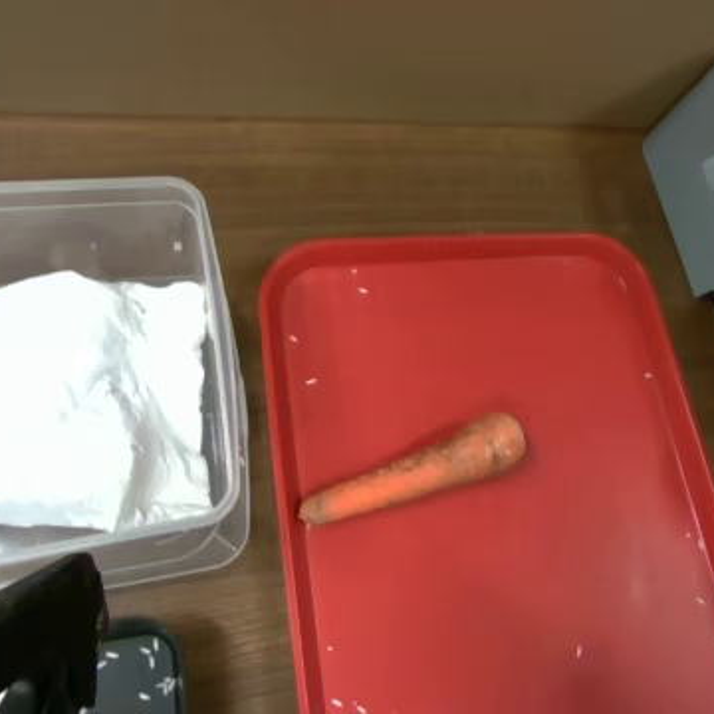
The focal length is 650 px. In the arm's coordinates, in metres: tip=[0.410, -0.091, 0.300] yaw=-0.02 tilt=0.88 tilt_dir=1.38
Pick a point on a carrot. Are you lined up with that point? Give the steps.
Carrot: pixel (484, 449)
Going straight down, the gripper lands at: (306, 621)
Gap right in the image: about 0.099 m
Gap up in the image: about 0.099 m
Image right, in the arm's axes = (cos(yaw), sin(yaw)) = (cos(-0.02), sin(-0.02)) = (1.000, -0.020)
Image up, in the arm's axes = (-sin(yaw), cos(yaw)) = (0.020, 1.000)
Move = gap right * image right + gap up * image up = 0.099 * (1.000, -0.020) + 0.099 * (0.020, 1.000) = (0.101, 0.097) m
Goal = tip + move = (0.410, -0.091) + (0.101, 0.097) = (0.511, 0.006) m
Length of the move = sqrt(0.101^2 + 0.097^2) = 0.140 m
Lined up (within 0.02 m)? 0.140 >= 0.02, so no
